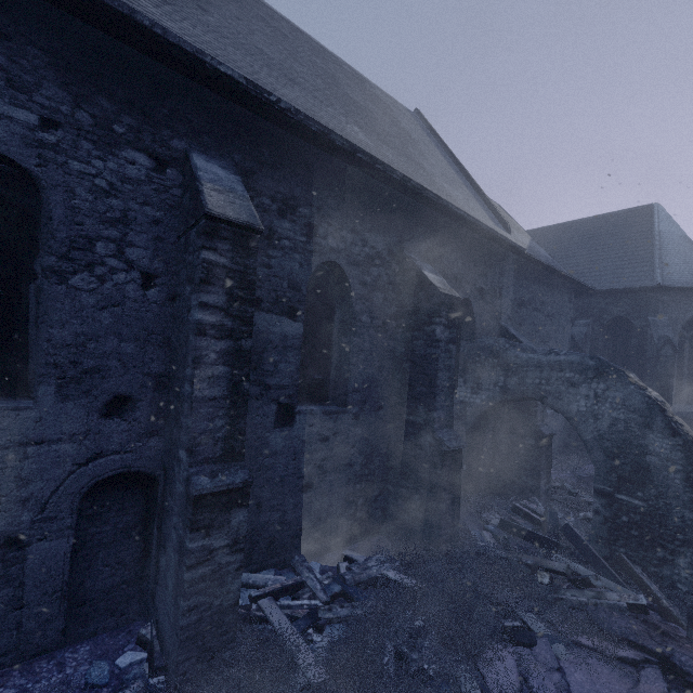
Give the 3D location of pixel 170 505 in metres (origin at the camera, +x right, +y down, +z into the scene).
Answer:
(-2.06, 1.85, 4.05)

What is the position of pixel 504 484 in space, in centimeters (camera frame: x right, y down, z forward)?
(434, 381, 955)

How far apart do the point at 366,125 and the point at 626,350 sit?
1466 cm

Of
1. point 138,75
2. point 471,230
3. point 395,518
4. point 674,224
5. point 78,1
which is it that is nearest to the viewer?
point 78,1

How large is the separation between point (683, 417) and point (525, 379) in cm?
1105

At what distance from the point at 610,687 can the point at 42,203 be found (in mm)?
8198

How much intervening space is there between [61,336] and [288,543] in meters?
4.52

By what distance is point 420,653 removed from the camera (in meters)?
3.88

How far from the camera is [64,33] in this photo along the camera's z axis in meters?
3.88

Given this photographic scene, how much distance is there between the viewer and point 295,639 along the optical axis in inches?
155

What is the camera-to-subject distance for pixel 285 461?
576 cm

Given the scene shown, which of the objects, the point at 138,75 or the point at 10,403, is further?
the point at 138,75

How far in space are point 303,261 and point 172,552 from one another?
441 centimetres

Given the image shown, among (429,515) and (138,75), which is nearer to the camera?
(138,75)

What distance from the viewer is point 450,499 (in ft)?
20.8

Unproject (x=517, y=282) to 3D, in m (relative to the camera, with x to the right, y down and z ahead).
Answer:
(5.59, -2.11, 11.37)

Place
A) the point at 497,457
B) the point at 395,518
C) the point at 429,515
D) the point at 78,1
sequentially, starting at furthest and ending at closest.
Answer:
the point at 497,457
the point at 395,518
the point at 429,515
the point at 78,1

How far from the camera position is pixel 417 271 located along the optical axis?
691 centimetres

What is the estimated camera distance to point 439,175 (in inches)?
380

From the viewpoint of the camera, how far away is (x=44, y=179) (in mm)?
3805

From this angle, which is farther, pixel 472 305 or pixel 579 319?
pixel 579 319

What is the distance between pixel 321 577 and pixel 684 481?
603 centimetres

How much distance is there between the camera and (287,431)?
18.9 feet
